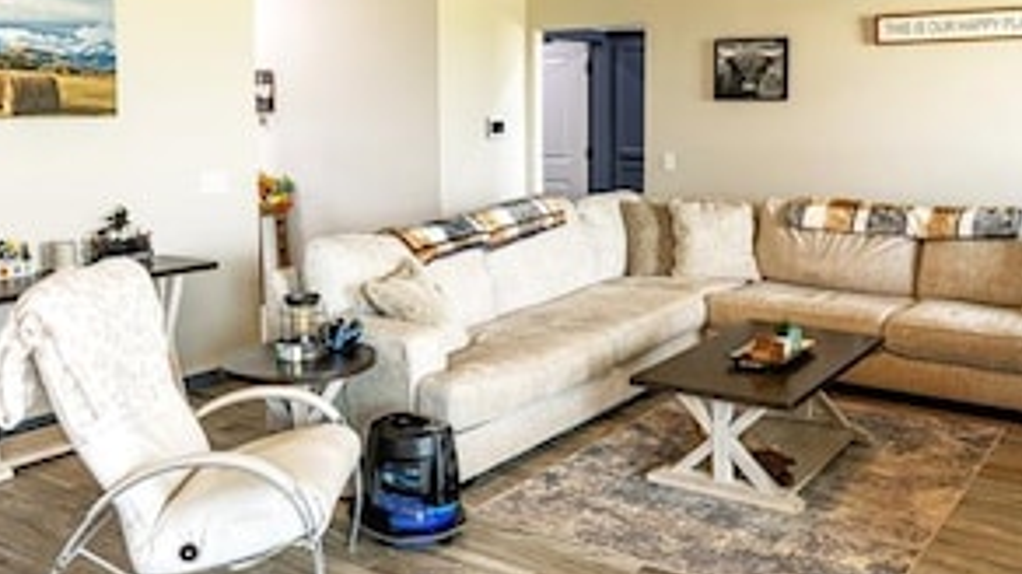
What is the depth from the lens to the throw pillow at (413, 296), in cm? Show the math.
Opposite edges: (362, 293), (445, 294)
Real span parallel to the image plane ~ 34.9 cm
Span in pixels = sqrt((445 - 362)**2 + (294 - 293)**2) = 83 px
Focal length ~ 1000 px
Distance from the camera = focal length * real span / span in pixels = 1000 * 34.9 / 83 = 420.5 cm
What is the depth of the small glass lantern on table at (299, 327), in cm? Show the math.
Opposite edges: (300, 290), (300, 365)
Real span parallel to the image plane ~ 28.2 cm
Span in pixels = 365 - 290 = 75 px
Distance from the camera = focal length * real span / span in pixels = 1000 * 28.2 / 75 = 376.0 cm
